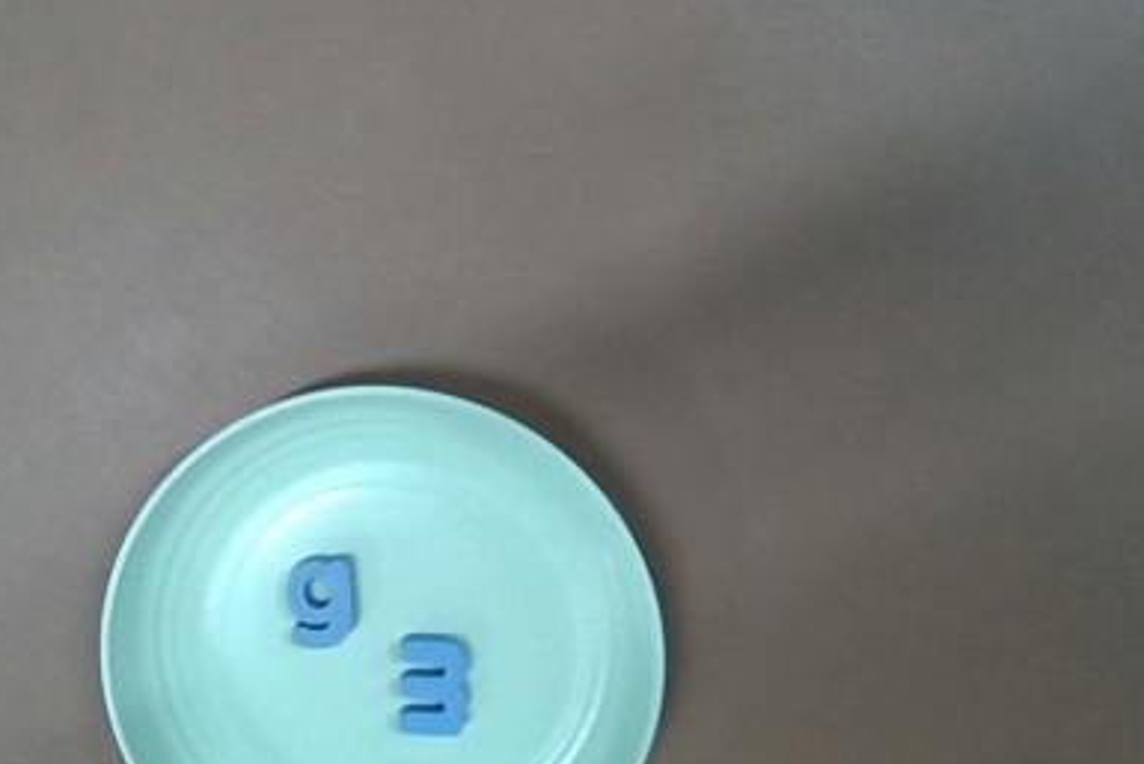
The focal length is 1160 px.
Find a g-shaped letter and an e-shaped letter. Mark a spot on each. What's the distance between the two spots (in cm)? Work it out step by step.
G-shaped letter: at (319, 599), depth ~ 42.7 cm
E-shaped letter: at (438, 679), depth ~ 42.3 cm
Gap in the image plane ~ 5.3 cm
Depth gap = 42.7 - 42.3 = 0.4 cm
Total distance = sqrt(gap in the image plane**2 + depth gap**2) = sqrt(5.3**2 + 0.4**2) = 5.3 cm
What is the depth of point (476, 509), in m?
0.419
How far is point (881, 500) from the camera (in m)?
0.414
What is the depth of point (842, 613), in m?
0.421
